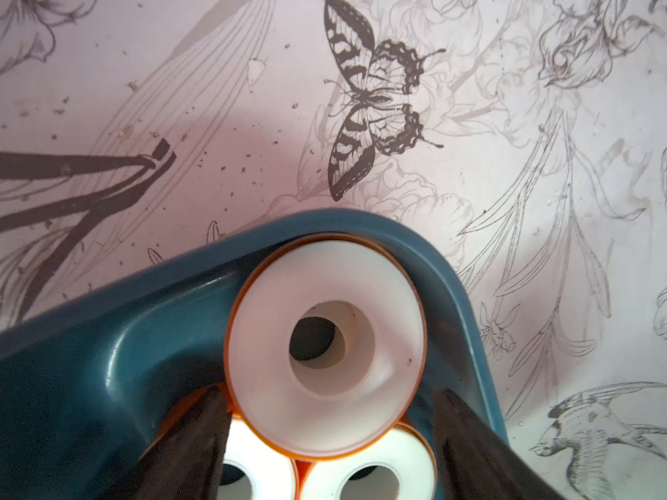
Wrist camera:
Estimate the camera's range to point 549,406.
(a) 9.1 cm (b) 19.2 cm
(b)
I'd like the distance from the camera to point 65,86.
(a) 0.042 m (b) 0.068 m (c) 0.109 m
(c)
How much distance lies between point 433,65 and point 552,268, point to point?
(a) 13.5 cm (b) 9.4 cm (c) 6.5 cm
(a)
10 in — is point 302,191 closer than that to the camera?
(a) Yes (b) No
(a)
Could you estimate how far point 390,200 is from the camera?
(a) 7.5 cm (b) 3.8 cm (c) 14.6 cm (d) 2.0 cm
(c)
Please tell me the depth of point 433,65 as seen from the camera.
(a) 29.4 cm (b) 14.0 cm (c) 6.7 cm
(b)
